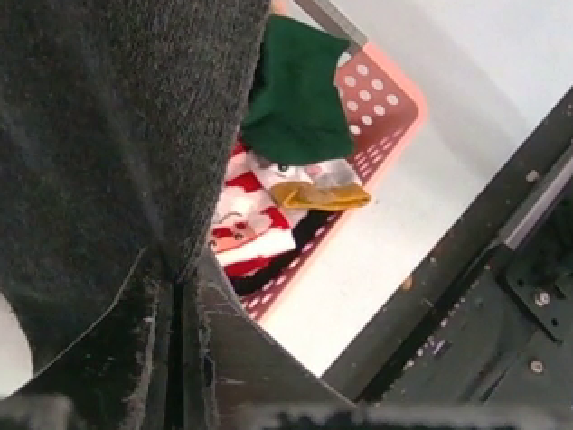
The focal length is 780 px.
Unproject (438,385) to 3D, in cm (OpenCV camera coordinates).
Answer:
(10.6, 12.1, 58.3)

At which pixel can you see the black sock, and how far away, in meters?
(123,6), 0.118 meters

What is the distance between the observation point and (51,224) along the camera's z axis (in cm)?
16.2

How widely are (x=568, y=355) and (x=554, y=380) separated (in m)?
0.028

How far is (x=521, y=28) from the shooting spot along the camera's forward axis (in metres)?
0.765

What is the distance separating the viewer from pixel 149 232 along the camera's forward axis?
0.135m

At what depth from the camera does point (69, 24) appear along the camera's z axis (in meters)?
0.125

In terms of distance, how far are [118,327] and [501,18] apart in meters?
0.723

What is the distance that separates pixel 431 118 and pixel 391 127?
0.122 m

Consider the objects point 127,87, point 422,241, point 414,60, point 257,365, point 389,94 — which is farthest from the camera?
point 414,60

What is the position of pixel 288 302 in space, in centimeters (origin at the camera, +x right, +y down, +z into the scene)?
(-0.1, 6.0, 55.0)

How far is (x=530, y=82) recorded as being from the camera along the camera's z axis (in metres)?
0.747

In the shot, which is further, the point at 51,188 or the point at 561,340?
the point at 561,340

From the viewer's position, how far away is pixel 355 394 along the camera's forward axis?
0.557 meters

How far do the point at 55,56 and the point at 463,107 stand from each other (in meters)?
0.597

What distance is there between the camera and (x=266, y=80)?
47.5cm

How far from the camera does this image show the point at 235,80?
128 mm

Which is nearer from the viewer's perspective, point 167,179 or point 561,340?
point 167,179
